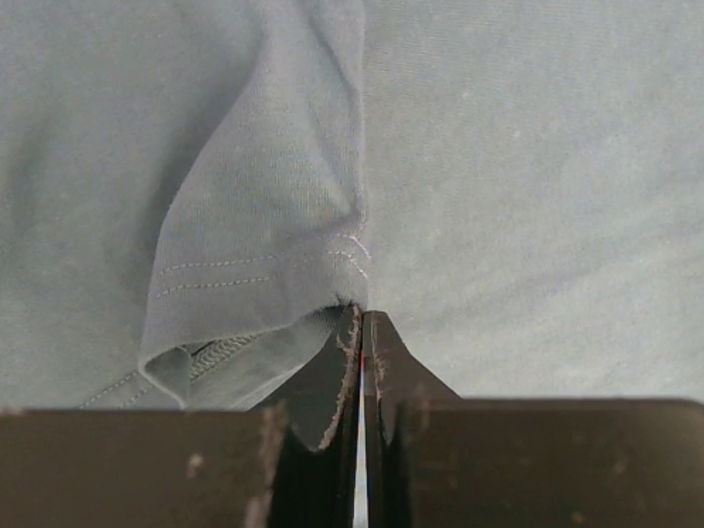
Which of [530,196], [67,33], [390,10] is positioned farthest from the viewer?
[530,196]

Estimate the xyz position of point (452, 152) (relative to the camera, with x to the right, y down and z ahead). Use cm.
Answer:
(3.7, -4.1, 20.4)

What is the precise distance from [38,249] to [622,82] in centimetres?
22.1

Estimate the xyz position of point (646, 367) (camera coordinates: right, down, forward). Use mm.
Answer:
(136, 48, 249)

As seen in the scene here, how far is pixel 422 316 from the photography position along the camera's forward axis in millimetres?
207

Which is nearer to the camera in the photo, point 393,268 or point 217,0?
point 217,0

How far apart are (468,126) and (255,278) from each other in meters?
0.097

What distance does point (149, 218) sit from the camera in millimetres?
174

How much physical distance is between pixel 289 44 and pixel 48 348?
11.9 centimetres

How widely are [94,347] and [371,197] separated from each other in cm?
10.3

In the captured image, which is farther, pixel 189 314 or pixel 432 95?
pixel 432 95

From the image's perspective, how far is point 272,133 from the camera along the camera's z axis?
6.49 inches

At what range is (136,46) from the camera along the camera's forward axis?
164 millimetres

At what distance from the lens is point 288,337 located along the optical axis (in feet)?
0.608

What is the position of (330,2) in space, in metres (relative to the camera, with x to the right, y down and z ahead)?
(-0.007, -0.082, 0.173)

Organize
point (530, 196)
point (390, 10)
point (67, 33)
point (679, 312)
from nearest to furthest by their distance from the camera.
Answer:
point (67, 33) → point (390, 10) → point (530, 196) → point (679, 312)

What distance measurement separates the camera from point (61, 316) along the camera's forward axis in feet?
0.572

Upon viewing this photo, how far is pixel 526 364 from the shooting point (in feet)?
0.737

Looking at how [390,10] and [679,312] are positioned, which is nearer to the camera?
[390,10]

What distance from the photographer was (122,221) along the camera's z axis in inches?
6.83

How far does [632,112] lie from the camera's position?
0.731 feet

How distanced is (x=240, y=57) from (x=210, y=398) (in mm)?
109

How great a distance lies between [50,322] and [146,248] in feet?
0.119
